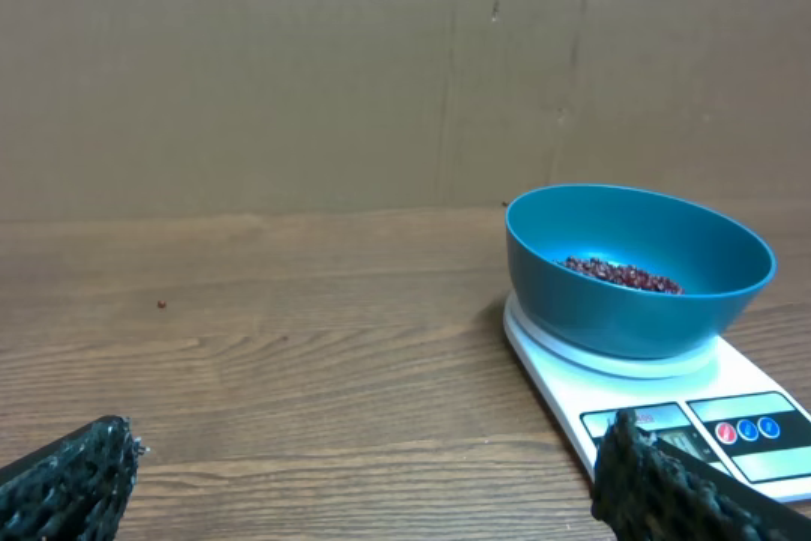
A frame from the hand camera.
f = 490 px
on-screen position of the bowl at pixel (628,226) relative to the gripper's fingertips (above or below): Above.
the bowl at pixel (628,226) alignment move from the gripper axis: Right 21.0 centimetres and down 7.1 centimetres.
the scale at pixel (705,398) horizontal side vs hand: Right.
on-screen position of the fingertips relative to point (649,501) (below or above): Above.
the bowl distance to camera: 40.2 centimetres.
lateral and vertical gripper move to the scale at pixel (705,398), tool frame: Right 21.0 centimetres and down 13.5 centimetres.
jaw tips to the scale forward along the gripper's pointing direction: 17.0 centimetres.
